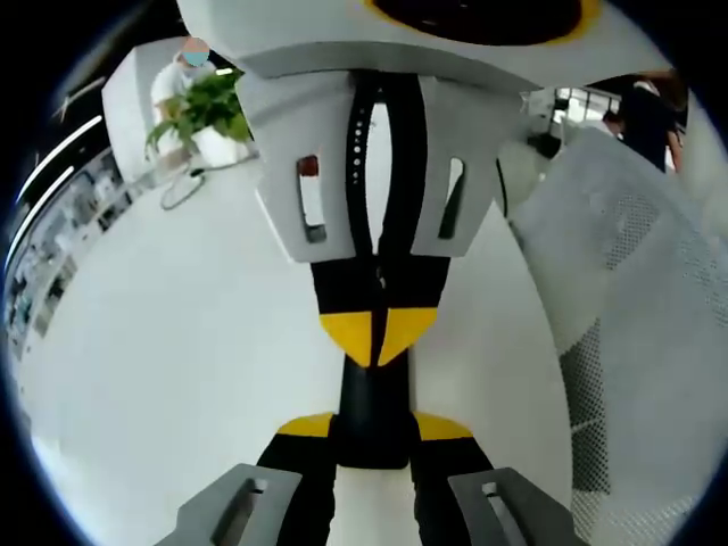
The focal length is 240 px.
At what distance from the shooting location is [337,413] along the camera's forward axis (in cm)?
12.5

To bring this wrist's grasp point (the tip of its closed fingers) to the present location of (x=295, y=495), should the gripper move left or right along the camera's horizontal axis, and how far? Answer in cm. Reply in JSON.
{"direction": "left", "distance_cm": 2.0}

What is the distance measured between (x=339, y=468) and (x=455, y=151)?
14.9 centimetres

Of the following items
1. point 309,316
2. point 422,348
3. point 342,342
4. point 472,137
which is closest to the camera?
point 472,137

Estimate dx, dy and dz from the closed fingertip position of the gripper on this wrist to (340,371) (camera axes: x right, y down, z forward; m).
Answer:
(-0.019, -0.003, 0.018)

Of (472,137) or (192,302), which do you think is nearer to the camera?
(472,137)

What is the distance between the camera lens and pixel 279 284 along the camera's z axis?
19.1 centimetres

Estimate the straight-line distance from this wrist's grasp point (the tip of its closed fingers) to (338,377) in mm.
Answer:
26

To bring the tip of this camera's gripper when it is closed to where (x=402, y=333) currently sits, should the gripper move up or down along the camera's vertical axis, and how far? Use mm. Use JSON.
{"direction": "up", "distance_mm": 33}

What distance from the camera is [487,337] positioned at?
0.493ft

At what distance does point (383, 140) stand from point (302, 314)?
0.464 m

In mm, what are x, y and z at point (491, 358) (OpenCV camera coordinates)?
(75, 42, 140)

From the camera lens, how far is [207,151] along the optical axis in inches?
16.86

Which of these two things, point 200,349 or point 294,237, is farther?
point 200,349

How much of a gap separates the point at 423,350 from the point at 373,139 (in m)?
0.507

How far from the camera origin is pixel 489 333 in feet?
0.498

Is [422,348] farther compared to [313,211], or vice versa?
[313,211]

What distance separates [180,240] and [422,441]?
0.383 metres

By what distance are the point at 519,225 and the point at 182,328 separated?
0.393m

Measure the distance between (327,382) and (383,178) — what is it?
0.283 metres

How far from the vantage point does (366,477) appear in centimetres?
10.0

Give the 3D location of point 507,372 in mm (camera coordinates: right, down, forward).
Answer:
(84, 50, 133)

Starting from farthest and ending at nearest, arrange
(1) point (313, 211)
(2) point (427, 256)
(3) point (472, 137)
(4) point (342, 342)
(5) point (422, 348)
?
(1) point (313, 211) → (5) point (422, 348) → (4) point (342, 342) → (2) point (427, 256) → (3) point (472, 137)

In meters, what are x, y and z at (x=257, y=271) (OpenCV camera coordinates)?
(-0.110, -0.021, 0.203)

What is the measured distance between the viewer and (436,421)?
0.288 ft

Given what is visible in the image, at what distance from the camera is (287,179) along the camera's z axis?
0.062 metres

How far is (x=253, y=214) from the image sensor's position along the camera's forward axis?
276mm
